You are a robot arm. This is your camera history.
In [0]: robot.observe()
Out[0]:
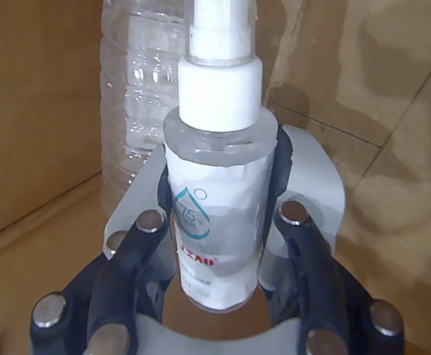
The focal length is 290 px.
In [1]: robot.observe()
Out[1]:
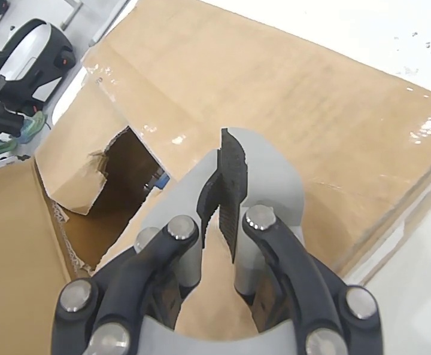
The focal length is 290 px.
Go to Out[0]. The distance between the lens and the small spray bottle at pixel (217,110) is 0.087 m.
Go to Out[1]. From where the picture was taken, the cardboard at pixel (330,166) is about 0.130 m away.
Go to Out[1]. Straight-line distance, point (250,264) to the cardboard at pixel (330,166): 0.066 m.
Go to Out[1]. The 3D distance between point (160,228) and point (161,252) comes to 0.010 m.
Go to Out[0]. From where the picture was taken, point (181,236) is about 0.116 m away.
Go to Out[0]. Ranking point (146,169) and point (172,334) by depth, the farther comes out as point (146,169).
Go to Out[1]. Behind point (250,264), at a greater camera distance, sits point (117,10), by 1.823 m.
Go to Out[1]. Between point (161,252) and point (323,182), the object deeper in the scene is point (323,182).
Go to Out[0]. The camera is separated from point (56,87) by 0.169 m.
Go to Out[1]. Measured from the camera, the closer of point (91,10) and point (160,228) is point (160,228).
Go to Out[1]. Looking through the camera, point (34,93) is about 1.977 m away.
